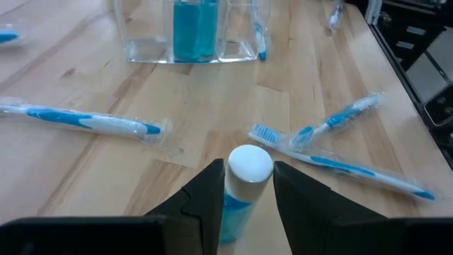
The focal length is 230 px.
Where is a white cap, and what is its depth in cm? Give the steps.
Position in the image: (250, 162)
Opposite edges: (234, 197), (259, 147)
Apparent size = sqrt((259 - 234)^2 + (197 - 147)^2) = 56 px
Real size: about 2.8 cm
Depth = focal length * real size / apparent size = 230 * 2.8 / 56 = 11.5 cm
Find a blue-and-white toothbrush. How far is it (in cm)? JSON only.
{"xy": [262, 134], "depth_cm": 23.0}
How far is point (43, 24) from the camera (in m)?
0.314
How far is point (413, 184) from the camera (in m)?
0.220
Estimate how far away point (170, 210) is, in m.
0.062
